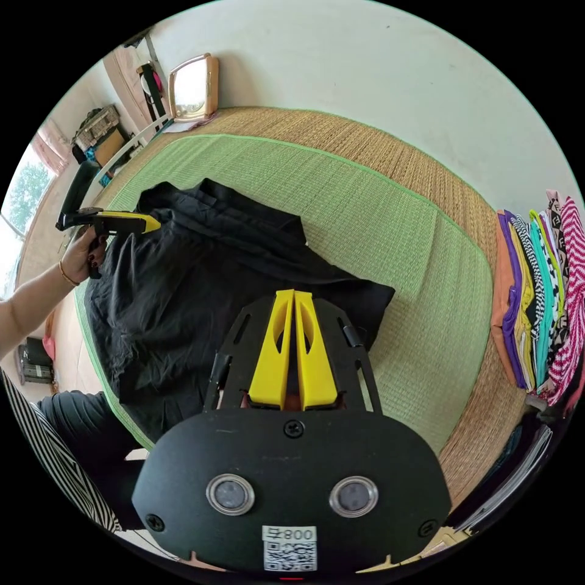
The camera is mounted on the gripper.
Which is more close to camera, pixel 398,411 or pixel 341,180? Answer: pixel 398,411
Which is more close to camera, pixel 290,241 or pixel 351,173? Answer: pixel 290,241
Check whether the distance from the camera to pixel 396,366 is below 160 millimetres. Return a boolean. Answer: false
